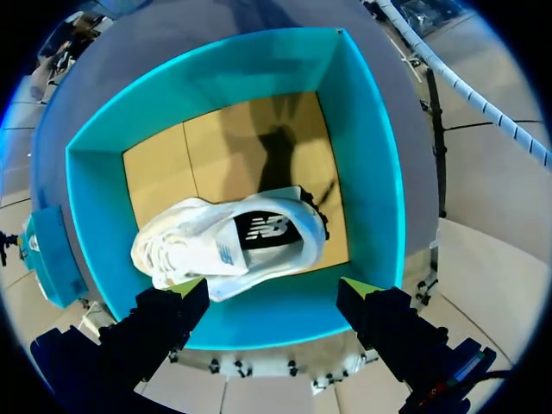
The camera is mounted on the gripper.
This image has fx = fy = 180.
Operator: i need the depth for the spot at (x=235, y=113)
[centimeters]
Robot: Roughly 24.0cm.
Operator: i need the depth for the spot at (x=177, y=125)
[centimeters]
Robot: Roughly 24.0cm.
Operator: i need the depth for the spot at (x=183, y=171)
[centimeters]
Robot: Roughly 25.3cm.
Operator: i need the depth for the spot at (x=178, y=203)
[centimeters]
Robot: Roughly 25.3cm.
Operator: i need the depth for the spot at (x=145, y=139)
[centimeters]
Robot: Roughly 24.1cm.
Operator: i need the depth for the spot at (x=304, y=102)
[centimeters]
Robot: Roughly 23.7cm.
